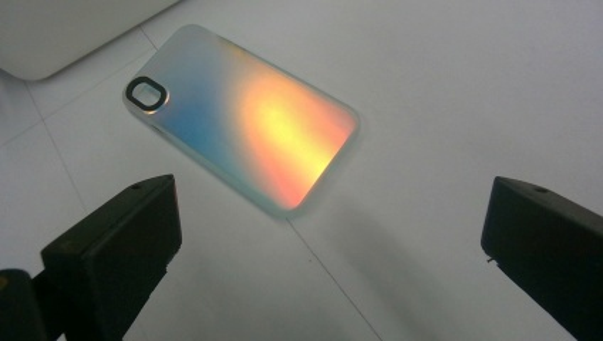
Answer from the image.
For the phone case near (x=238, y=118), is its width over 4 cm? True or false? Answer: True
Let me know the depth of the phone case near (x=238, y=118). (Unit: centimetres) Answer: 18.1 cm
